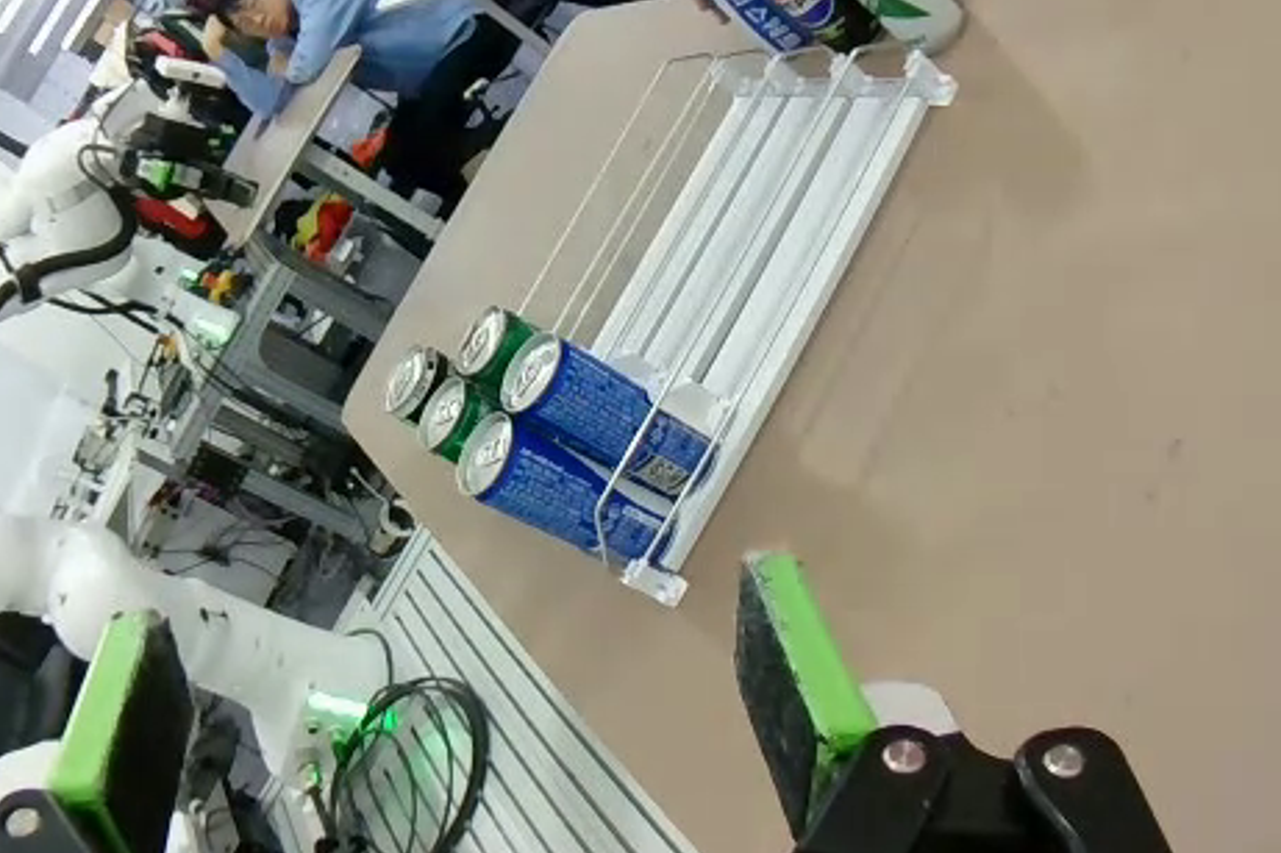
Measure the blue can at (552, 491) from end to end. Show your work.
Real span ~ 13.1 cm
Opposite edges: (467, 444), (652, 546)
Span in pixels = sqrt((652 - 467)**2 + (546 - 444)**2) = 211 px
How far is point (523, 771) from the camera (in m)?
0.85
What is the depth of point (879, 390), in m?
0.54
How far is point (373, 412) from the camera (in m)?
1.14
